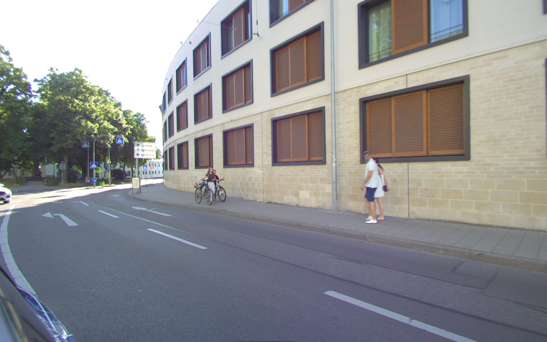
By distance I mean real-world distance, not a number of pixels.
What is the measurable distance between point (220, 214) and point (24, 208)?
10.9 m

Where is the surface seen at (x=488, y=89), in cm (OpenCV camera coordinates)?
(520, -185, 676)

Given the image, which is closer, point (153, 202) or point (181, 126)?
point (153, 202)

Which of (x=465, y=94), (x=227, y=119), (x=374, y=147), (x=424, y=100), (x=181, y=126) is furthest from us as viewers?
(x=181, y=126)

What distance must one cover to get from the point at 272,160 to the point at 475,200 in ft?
25.0

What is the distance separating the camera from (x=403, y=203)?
8297 mm

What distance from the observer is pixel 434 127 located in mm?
7829

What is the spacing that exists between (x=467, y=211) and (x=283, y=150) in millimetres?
7064

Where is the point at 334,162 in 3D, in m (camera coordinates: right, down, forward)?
(2.19, -0.23, 9.60)

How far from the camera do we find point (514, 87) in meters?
6.38

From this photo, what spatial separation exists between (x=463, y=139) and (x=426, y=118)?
106 centimetres

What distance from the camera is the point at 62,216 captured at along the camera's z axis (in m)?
11.1

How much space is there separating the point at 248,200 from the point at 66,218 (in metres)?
7.42

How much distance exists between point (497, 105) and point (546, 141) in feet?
3.94

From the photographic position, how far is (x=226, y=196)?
15.8 m

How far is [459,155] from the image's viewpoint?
7480 millimetres

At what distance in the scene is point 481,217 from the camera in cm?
691

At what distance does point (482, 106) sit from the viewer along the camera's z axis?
22.5ft

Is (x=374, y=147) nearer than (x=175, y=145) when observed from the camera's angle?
Yes

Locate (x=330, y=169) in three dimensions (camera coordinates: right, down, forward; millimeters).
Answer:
(2202, -20, 10158)

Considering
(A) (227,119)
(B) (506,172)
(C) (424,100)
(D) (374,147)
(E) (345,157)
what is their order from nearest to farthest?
(B) (506,172) < (C) (424,100) < (D) (374,147) < (E) (345,157) < (A) (227,119)

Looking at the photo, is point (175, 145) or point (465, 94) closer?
point (465, 94)

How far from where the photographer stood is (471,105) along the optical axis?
701cm
